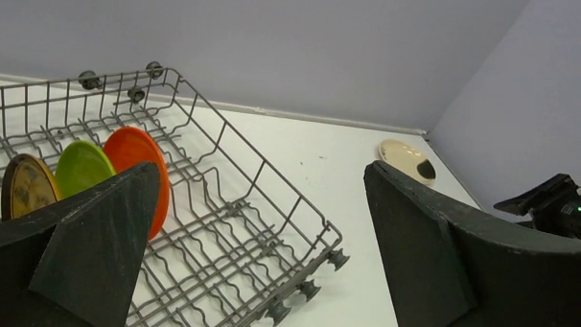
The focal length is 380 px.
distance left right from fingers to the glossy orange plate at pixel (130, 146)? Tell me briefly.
Maybe 18.1 cm to the left.
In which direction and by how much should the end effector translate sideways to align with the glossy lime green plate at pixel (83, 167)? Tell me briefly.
Roughly 22.4 cm to the left.
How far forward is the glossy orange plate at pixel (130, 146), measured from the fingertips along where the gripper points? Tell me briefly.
Still 20.2 cm.
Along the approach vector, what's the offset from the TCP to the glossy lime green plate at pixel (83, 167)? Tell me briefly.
That'd be 16.2 cm.
